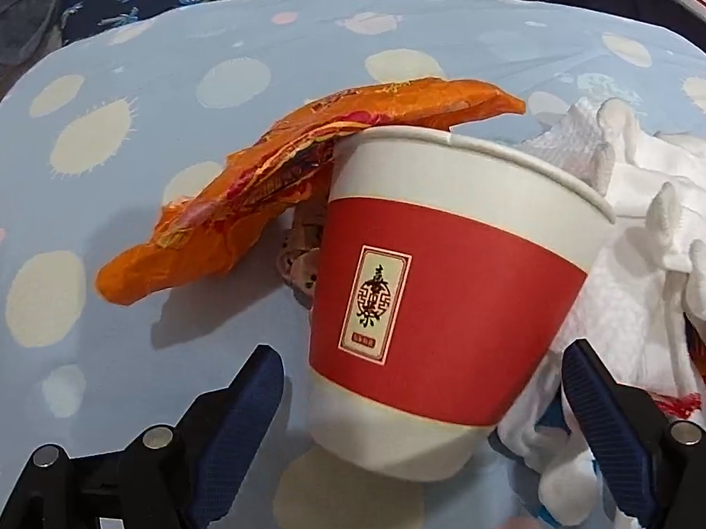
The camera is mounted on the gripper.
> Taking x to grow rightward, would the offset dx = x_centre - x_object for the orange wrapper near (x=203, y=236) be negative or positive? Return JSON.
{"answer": "positive"}
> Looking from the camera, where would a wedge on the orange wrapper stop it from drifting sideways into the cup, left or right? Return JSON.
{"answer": "right"}
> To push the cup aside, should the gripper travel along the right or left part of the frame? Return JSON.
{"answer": "right"}
